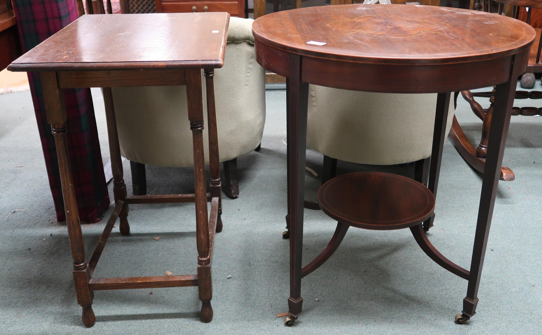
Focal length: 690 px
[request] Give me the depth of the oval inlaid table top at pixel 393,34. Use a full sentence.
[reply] Along the camera's viewing axis, the oval inlaid table top at pixel 393,34 is 173 cm out.
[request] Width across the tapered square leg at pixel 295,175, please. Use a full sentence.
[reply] The tapered square leg at pixel 295,175 has a width of 4 cm.
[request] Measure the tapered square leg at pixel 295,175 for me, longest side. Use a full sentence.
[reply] The longest visible dimension of the tapered square leg at pixel 295,175 is 67 cm.
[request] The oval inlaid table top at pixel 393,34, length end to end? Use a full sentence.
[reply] The physical length of the oval inlaid table top at pixel 393,34 comes to roughly 70 cm.
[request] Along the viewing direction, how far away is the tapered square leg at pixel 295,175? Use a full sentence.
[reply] Measured from the camera, the tapered square leg at pixel 295,175 is 178 cm away.
